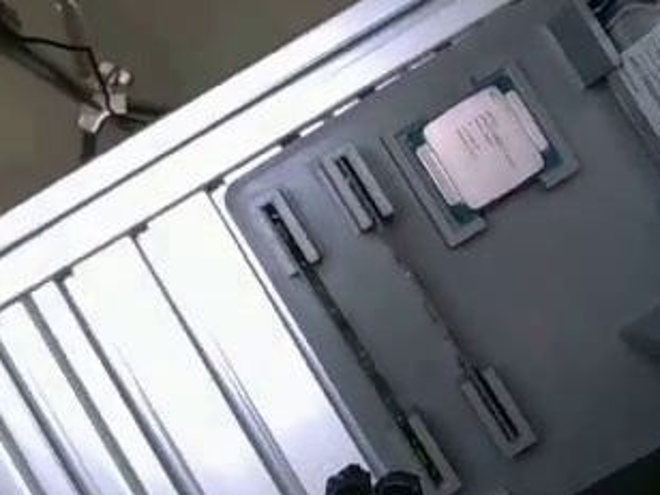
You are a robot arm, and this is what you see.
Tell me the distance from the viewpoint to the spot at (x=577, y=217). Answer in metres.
0.366 metres.

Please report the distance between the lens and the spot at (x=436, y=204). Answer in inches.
14.0 inches.

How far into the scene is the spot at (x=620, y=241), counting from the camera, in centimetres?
36.5 centimetres.

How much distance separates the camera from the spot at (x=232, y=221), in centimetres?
37.8 centimetres.

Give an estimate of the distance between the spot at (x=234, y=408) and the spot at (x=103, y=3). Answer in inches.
39.4 inches.

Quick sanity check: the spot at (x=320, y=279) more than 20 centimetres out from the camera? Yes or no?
Yes.

